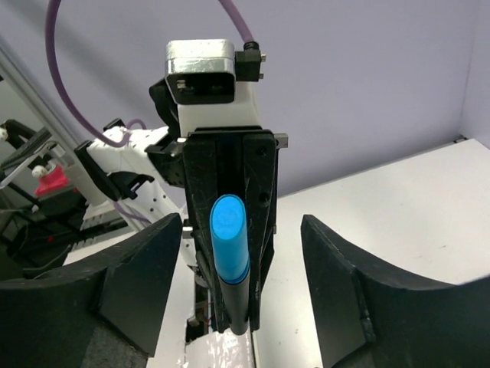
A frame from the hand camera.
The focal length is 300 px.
(1) How far does the camera sit from the blue cap at x=228, y=216? Use inches. Round it.
Solution: 5 inches
